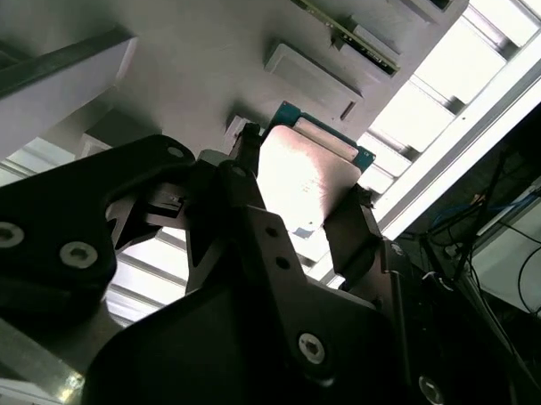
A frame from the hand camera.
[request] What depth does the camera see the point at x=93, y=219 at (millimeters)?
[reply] Approx. 72 millimeters
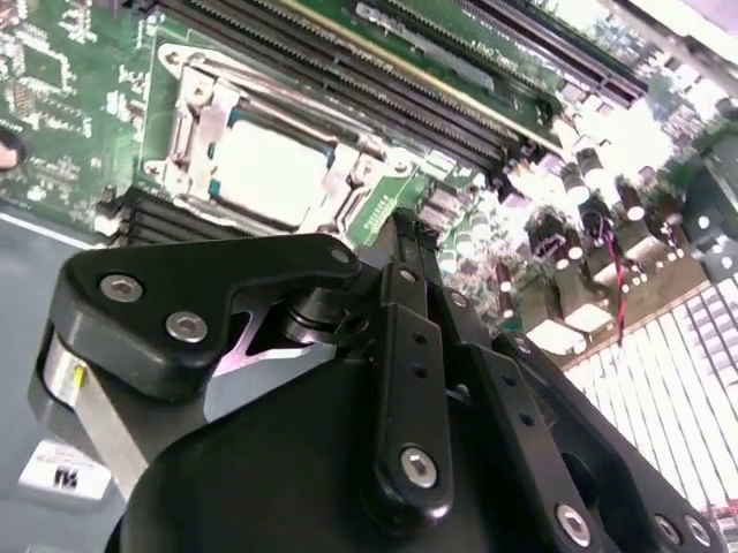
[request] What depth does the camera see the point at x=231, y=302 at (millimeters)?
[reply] Approx. 83 millimeters
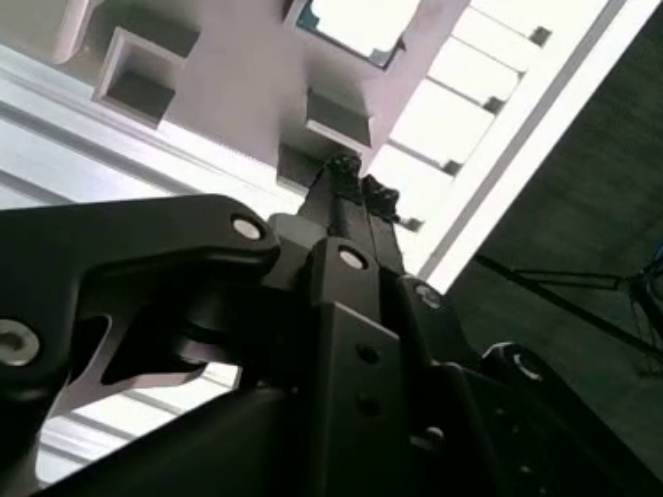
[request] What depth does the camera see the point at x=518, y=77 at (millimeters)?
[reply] Approx. 361 millimeters
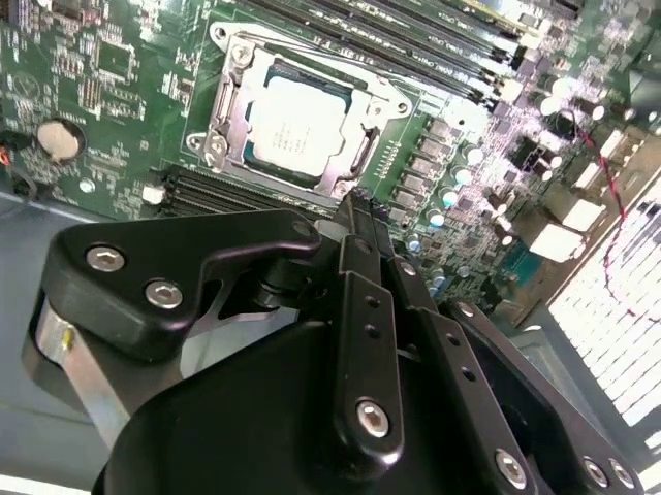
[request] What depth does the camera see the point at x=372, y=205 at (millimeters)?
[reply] Approx. 158 millimeters
